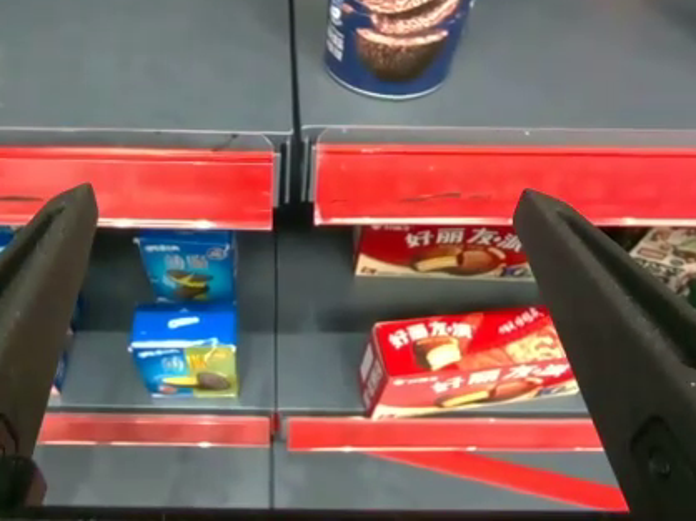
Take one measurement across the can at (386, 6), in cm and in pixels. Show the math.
True size ≈ 5.9 cm
Edges: (331, 4), (467, 11)
Size in the image = √((467 - 331)² + (11 - 4)²) = 136 px
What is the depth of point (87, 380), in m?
0.543
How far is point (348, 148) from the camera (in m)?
0.249
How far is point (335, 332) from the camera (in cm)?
59.5
